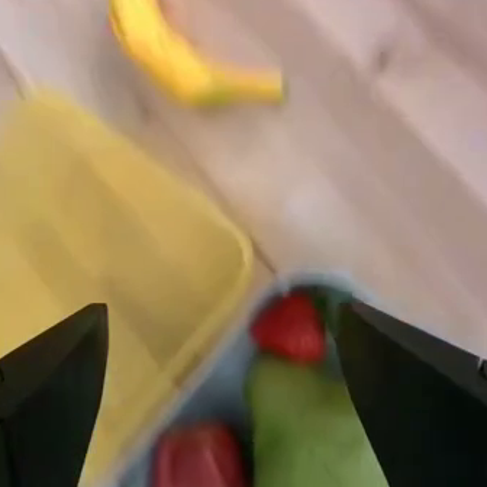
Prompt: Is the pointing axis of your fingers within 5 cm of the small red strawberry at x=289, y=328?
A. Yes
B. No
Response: B.

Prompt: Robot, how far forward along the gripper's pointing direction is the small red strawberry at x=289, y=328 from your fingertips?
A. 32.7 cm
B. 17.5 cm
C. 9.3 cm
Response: C.

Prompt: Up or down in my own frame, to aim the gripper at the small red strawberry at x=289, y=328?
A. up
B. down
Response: B.

